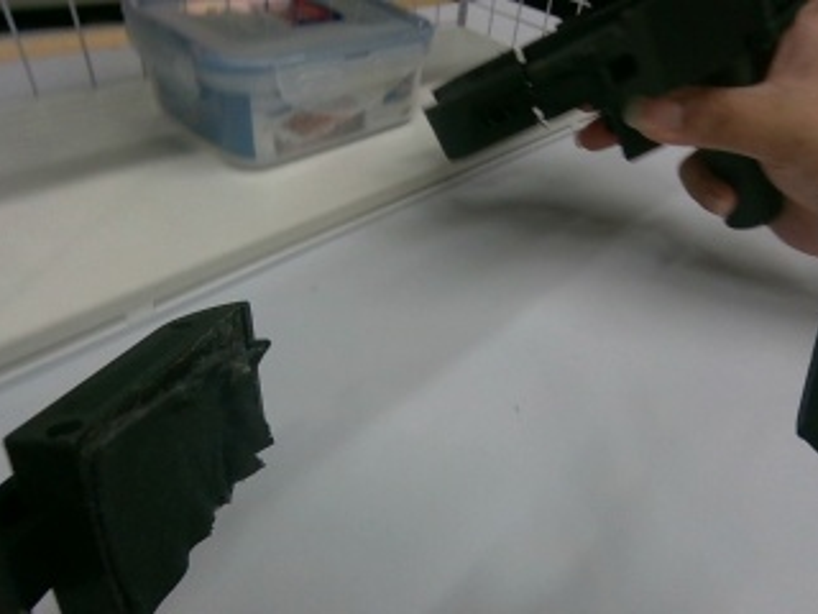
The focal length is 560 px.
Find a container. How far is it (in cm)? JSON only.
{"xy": [274, 65], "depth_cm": 22.2}
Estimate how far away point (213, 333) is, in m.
0.077
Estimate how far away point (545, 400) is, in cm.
20.0
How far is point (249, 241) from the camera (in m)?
0.218
